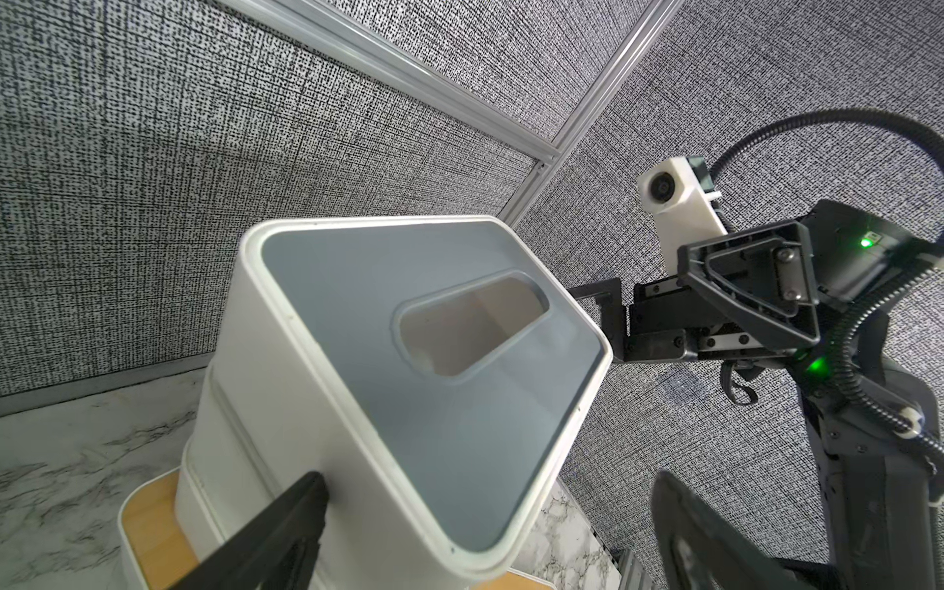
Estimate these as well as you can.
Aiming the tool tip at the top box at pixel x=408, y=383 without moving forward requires 0.024 m left and 0.016 m up.
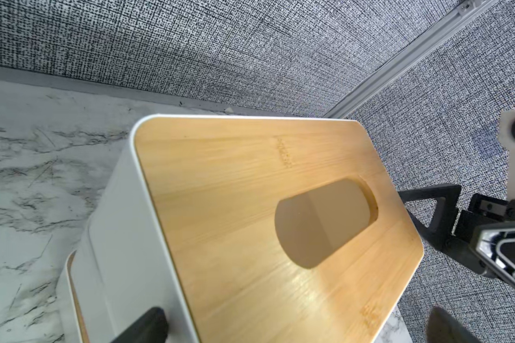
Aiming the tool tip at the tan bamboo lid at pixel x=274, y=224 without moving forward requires 0.008 m left and 0.013 m up.
